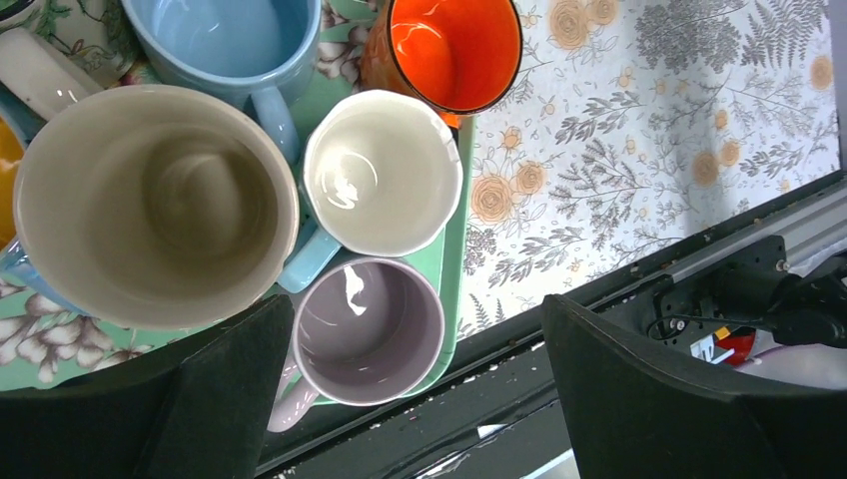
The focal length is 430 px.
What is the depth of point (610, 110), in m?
0.40
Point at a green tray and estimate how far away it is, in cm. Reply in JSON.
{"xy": [60, 344], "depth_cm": 26.7}
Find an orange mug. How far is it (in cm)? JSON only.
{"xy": [445, 44], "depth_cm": 32.7}
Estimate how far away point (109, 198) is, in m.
0.18
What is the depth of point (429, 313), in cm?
27.4
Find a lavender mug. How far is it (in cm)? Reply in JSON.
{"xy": [369, 313], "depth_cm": 32.6}
